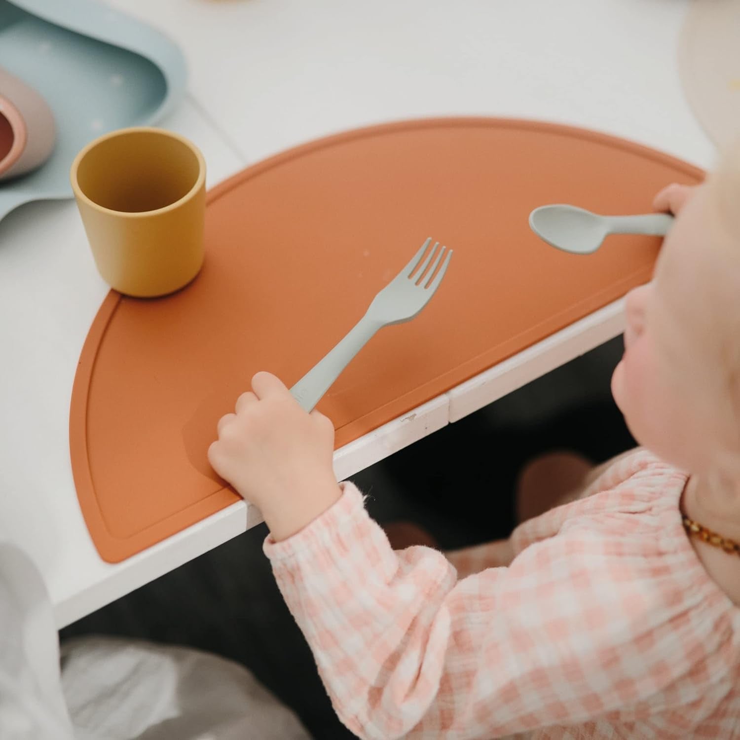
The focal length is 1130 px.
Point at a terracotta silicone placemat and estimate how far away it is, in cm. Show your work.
Location: (327, 282)
Edge pixels: (74, 442), (633, 145)
Size in the image = √((633 − 74)² + (442 − 145)²) = 633 px
Real size ≈ 36.0 cm
Depth = focal length × real size ÷ size in the image = 1130 × 36.0 ÷ 633 = 64.3 cm
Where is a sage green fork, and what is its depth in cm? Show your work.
Location: (377, 317)
Edge pixels: (297, 400), (448, 249)
Size in the image = √((448 − 297)² + (400 − 249)²) = 214 px
Real size ≈ 11.5 cm
Depth = focal length × real size ÷ size in the image = 1130 × 11.5 ÷ 214 = 60.7 cm
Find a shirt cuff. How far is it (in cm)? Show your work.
Location: (324, 528)
Edge pixels: (270, 559), (364, 504)
Size in the image = √((364 − 270)² + (559 − 504)²) = 109 px
Real size ≈ 5.6 cm
Depth = focal length × real size ÷ size in the image = 1130 × 5.6 ÷ 109 = 58.1 cm
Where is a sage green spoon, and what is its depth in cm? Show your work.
Location: (590, 226)
Edge pixels: (531, 226), (673, 222)
Size in the image = √((673 − 531)² + (226 − 222)²) = 142 px
Real size ≈ 8.2 cm
Depth = focal length × real size ÷ size in the image = 1130 × 8.2 ÷ 142 = 65.3 cm
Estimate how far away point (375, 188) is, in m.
0.688
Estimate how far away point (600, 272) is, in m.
0.660
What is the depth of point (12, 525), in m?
0.555
